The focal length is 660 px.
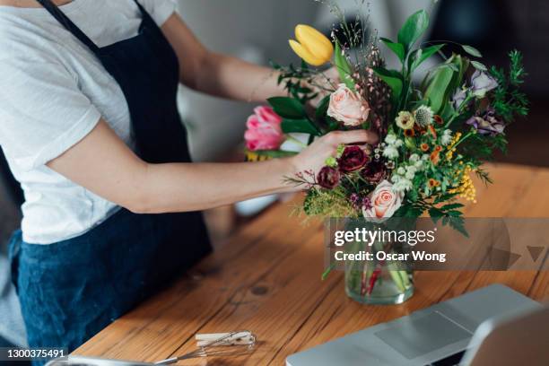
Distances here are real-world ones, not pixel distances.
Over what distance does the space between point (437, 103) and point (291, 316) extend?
497 mm

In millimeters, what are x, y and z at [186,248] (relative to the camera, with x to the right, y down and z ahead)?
(-207, 152, 1557)

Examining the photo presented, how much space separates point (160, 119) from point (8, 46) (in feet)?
1.28

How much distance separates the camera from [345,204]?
3.80ft

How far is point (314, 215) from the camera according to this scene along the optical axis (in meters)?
1.20

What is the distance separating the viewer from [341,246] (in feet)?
4.12

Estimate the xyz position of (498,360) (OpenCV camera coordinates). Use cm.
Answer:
(30, 24, 90)

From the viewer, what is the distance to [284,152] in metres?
1.32

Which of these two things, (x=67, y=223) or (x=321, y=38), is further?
(x=67, y=223)

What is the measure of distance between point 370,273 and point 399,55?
426 mm

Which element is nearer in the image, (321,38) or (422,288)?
(321,38)

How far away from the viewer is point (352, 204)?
45.3 inches

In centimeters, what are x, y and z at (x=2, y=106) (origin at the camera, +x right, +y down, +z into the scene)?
(-47, -13, 115)

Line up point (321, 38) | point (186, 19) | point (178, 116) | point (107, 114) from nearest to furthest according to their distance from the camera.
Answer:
1. point (321, 38)
2. point (107, 114)
3. point (178, 116)
4. point (186, 19)

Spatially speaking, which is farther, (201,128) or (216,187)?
(201,128)

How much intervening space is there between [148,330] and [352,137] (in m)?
0.54

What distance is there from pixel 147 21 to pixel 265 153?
0.45m

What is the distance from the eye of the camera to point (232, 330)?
1263mm

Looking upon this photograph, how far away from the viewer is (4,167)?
61.1 inches

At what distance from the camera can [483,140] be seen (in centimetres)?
115

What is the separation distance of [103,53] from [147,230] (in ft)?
1.28

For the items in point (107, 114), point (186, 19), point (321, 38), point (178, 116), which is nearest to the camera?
point (321, 38)

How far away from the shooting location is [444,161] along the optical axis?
1095 millimetres
